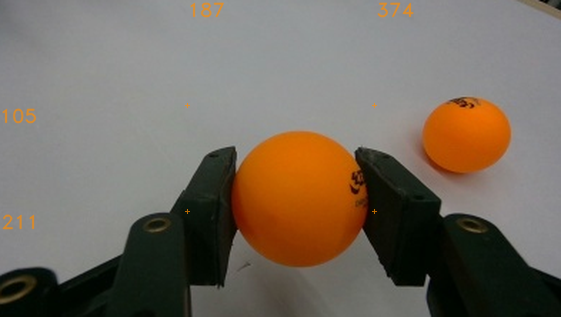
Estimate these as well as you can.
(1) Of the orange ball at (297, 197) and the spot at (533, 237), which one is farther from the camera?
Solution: The spot at (533, 237).
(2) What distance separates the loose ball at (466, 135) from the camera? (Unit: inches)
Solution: 6.0 inches.
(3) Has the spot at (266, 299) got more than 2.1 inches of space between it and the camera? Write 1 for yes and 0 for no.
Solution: 1
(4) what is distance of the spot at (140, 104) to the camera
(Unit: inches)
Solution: 7.0 inches.
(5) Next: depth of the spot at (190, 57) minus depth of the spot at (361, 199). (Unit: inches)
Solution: 5.2 inches.
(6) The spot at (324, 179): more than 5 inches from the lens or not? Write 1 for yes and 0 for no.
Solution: 0
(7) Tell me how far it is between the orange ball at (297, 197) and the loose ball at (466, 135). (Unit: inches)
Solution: 4.8 inches.
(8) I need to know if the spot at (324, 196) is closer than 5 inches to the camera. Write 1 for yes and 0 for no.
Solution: 1
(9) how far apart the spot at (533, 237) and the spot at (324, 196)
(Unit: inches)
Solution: 6.0 inches.
